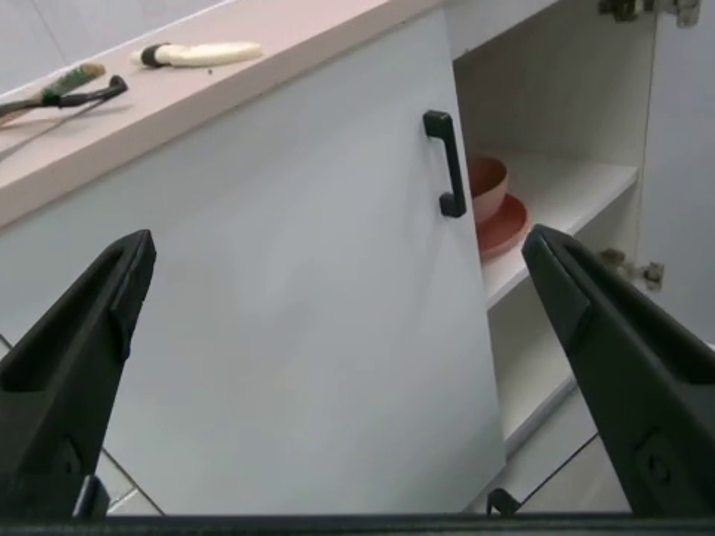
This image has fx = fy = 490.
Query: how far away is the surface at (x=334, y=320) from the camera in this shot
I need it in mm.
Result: It's 428 millimetres away.
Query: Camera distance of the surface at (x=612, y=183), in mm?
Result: About 755 millimetres from the camera.
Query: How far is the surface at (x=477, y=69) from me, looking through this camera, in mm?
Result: 868 millimetres or so.
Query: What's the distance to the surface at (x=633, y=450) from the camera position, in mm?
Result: Estimated at 95 millimetres.
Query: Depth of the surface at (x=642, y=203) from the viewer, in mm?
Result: The camera is 792 millimetres from the surface at (x=642, y=203).
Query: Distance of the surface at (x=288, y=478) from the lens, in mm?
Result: Approximately 453 millimetres.
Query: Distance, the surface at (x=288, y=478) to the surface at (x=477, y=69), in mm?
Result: Best guess: 729 millimetres.
